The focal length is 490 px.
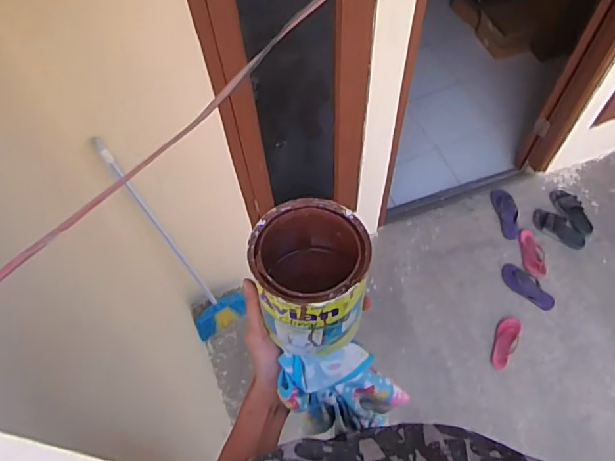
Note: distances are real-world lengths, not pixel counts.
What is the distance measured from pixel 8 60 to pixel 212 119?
63.2cm

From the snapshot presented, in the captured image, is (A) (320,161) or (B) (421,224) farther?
(A) (320,161)

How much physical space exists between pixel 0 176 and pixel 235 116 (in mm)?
627

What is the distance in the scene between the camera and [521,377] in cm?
218.2

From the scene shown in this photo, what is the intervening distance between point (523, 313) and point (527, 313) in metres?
0.017

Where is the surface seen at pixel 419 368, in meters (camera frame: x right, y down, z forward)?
(0.524, 0.643, 2.298)

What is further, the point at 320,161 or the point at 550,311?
the point at 320,161

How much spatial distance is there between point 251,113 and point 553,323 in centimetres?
167.3

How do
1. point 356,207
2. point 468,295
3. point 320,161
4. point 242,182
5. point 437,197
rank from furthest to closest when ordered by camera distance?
point 320,161 → point 437,197 → point 468,295 → point 356,207 → point 242,182

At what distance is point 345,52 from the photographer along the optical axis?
4.650 feet

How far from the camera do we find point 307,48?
2.569 m

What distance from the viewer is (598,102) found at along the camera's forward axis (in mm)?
2203

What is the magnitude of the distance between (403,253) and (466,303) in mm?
379

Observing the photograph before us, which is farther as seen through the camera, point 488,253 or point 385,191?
point 488,253

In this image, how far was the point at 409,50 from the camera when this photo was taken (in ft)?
4.898

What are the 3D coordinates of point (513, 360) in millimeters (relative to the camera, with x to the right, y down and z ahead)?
(925, 583, 2208)

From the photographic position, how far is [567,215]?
8.233 feet

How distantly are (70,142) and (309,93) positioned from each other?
1.668 m

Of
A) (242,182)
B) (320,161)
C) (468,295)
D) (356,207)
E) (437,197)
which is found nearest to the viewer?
(242,182)

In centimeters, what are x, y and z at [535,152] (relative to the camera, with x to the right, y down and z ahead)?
(117.8, -40.5, 253.8)

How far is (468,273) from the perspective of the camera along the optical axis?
2419mm

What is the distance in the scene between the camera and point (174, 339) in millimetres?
1845

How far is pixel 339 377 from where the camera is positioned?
0.486 m
